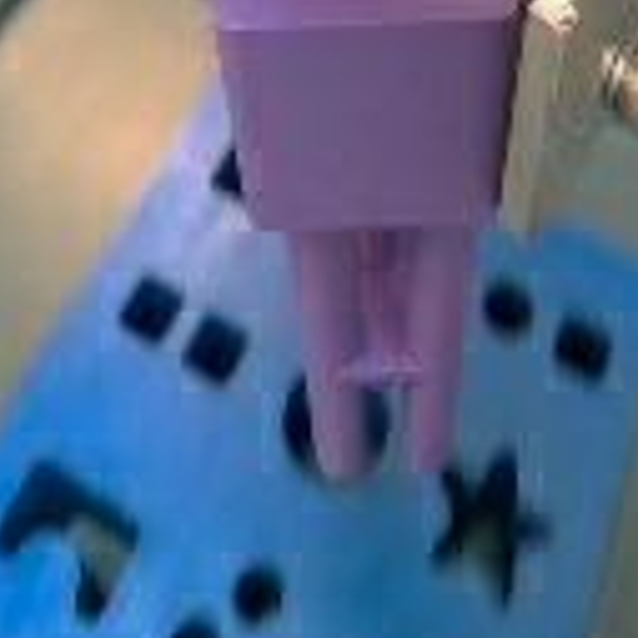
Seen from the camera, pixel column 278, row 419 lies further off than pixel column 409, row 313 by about 135 millimeters.
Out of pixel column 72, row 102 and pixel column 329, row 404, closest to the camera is pixel column 329, row 404.
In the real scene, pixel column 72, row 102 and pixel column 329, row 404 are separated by 307 millimeters, point to point.
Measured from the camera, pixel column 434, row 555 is 297 millimeters away.
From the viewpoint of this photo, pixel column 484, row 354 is 321 millimeters away.
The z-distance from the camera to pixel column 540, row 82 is 109 millimeters.
